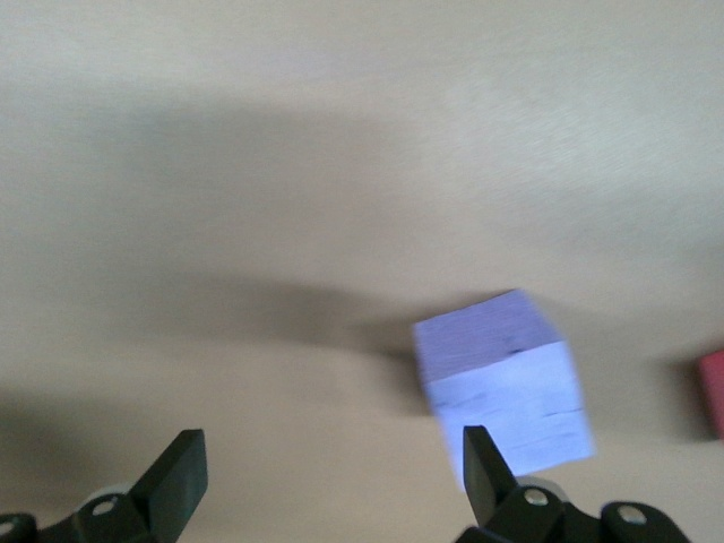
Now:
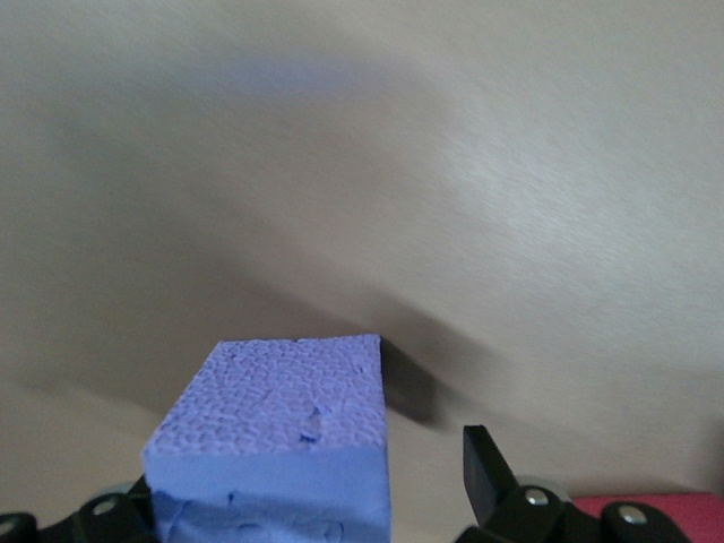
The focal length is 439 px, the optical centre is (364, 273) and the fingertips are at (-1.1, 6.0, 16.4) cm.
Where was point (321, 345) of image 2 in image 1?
[484, 306]
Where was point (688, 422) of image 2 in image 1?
out of view
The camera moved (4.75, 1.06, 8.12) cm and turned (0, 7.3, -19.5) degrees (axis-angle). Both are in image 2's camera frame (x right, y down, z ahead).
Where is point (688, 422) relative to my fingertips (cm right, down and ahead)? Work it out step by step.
Match in image 1: out of view, so can't triangulate
Depth ≈ 17.0 cm
Right of the camera ≈ 12.7 cm
Down from the camera ≈ 5.9 cm
From the fingertips = (right, down, depth) − fingertips = (12.7, 5.9, 17.0) − (-1.1, 6.0, 16.4) = (13.8, -0.1, 0.6) cm
Between the fingers? no
